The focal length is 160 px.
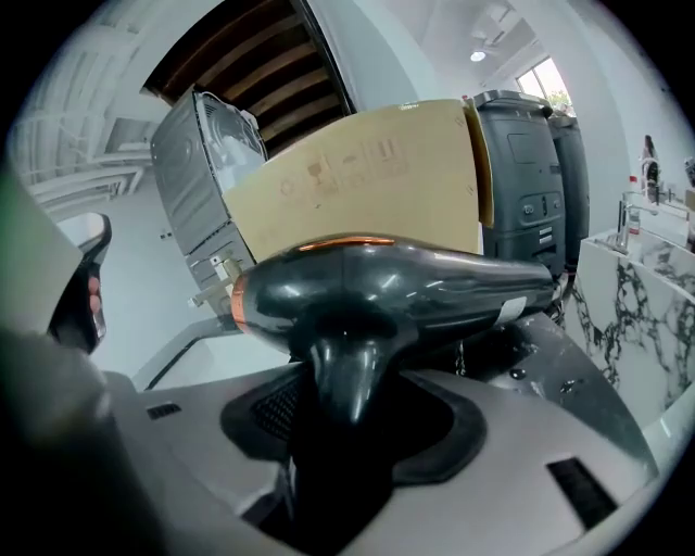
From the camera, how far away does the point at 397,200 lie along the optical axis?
0.262 metres

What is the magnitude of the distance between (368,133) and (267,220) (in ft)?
0.819

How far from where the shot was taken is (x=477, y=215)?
0.264 meters

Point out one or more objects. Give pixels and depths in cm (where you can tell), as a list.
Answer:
- hair dryer (401, 287)
- cardboard box (357, 175): 24.5 cm

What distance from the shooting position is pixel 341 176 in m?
0.248

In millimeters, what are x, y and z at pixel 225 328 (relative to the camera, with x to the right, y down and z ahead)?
(-367, 139, 409)

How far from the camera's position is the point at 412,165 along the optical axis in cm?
22.9

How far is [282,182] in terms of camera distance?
263 mm

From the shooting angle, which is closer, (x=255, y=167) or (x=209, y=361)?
(x=209, y=361)

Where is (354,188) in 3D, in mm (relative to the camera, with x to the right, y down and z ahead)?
(9, -158, 258)

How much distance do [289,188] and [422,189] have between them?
0.779 ft

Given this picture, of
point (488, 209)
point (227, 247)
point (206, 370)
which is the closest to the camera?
point (488, 209)

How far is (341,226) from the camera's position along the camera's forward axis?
0.976 ft

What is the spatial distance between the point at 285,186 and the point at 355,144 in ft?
0.470

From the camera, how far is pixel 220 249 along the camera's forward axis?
67.0 cm

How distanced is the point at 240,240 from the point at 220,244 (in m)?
0.133

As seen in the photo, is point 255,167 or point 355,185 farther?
point 255,167

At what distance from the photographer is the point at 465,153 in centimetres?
20.6
